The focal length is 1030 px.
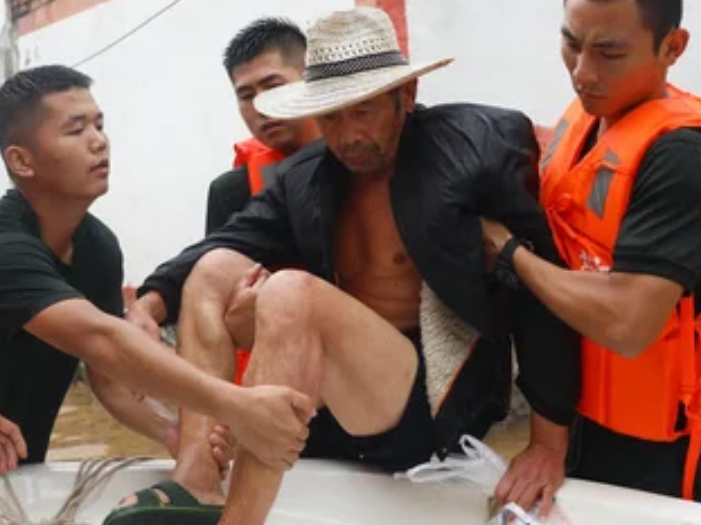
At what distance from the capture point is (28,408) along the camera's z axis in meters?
2.72

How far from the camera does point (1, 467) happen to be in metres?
2.43

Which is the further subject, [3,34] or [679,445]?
[3,34]

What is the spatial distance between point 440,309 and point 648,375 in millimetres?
464

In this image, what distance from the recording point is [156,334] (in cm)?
250

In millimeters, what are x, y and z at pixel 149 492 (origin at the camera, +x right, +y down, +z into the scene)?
(-434, 498, 2206)

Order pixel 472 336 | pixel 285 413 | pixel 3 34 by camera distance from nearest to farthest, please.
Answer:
pixel 285 413 → pixel 472 336 → pixel 3 34

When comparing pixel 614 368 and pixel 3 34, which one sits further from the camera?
pixel 3 34

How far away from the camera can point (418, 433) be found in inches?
99.6

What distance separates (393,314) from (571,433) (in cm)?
50

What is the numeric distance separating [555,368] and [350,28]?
0.90m

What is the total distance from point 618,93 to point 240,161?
157cm

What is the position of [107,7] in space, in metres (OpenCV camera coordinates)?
(-1.72, -1.80, 7.11)

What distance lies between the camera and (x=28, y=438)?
2764mm

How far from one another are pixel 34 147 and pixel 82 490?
0.90 meters

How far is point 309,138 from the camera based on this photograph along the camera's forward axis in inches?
129

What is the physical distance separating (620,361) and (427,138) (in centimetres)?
65

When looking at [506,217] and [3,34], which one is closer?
[506,217]

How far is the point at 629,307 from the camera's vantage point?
202cm

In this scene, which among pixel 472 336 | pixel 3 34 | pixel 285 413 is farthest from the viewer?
pixel 3 34

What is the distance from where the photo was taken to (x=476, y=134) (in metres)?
2.32

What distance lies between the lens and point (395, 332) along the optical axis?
2389mm

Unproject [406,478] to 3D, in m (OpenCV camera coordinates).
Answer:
(0.13, 0.53, 2.54)
